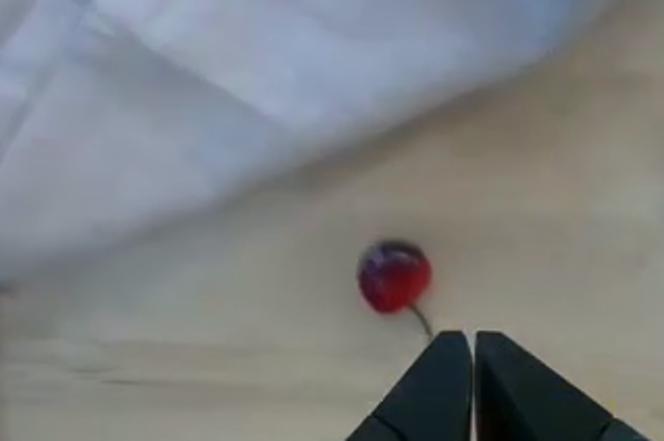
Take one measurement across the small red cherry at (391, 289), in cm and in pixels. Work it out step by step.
Actual size ≈ 2.1 cm
Edges: (359, 289), (427, 289)
Size in the image = 427 - 359 = 68 px
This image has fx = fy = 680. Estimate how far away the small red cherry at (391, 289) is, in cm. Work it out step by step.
Distance from the camera = focal length * actual size / size in the image = 680 * 2.1 / 68 = 21.0 cm
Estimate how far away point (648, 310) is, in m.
0.223
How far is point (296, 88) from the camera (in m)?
0.199
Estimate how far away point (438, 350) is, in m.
0.098
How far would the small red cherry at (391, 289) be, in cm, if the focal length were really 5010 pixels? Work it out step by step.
Distance from the camera = focal length * actual size / size in the image = 5010 * 2.1 / 68 = 154.7 cm
